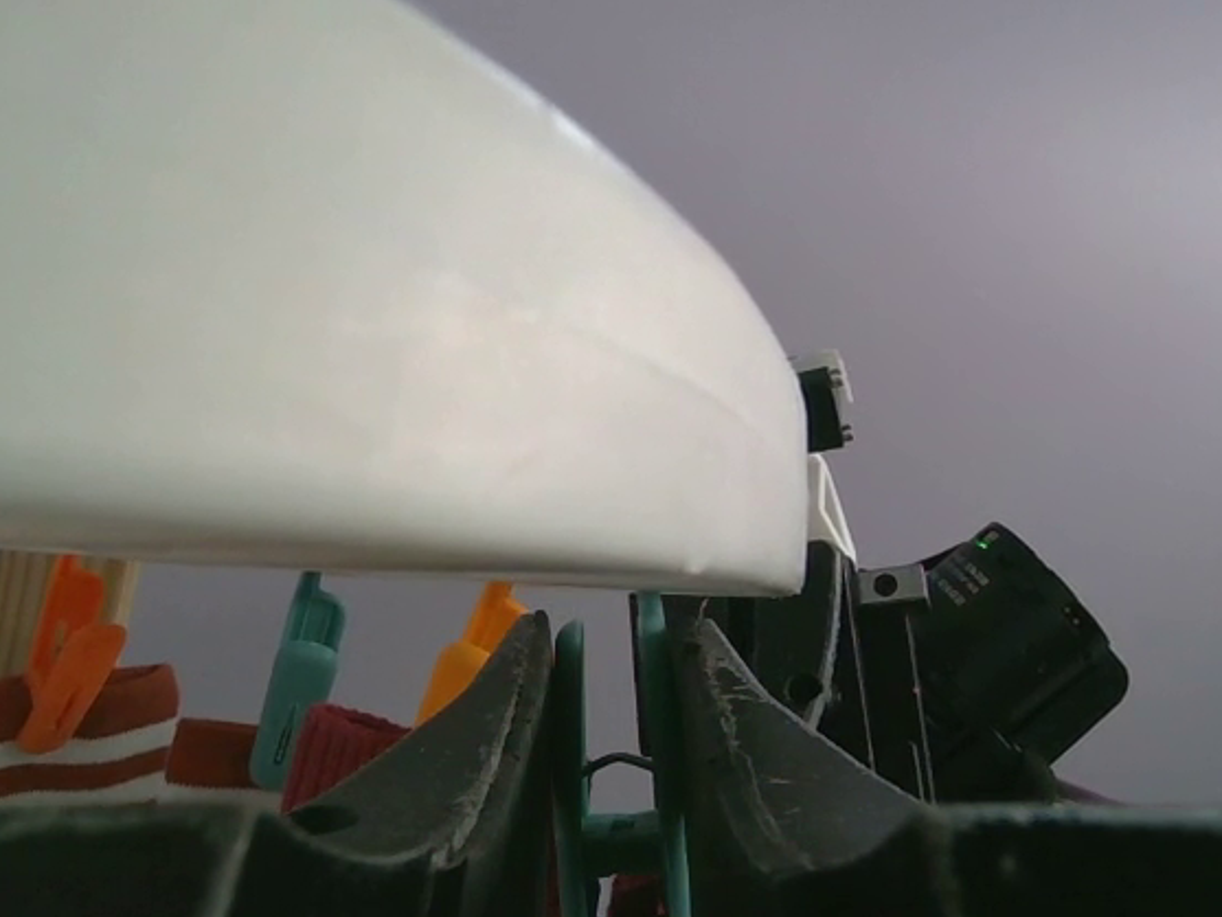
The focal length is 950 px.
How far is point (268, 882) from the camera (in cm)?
3.4
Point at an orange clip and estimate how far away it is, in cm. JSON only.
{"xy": [80, 643], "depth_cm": 26.9}
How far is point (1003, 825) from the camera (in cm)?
3.3
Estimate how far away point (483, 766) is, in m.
0.09
